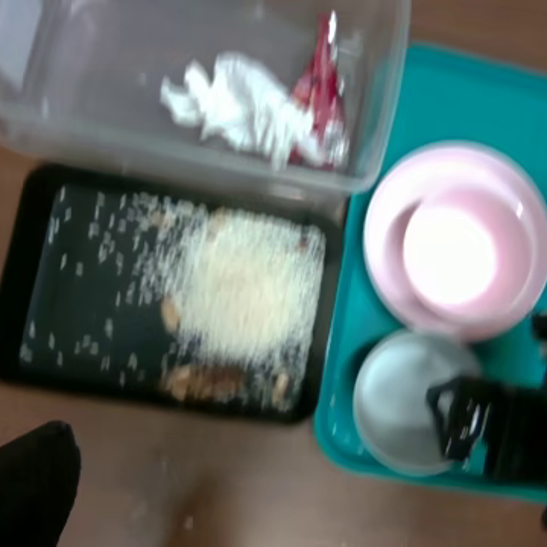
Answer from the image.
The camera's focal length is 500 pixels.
Input: does the black tray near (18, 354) fall within 80 cm of gripper tips
(yes/no)
Output: yes
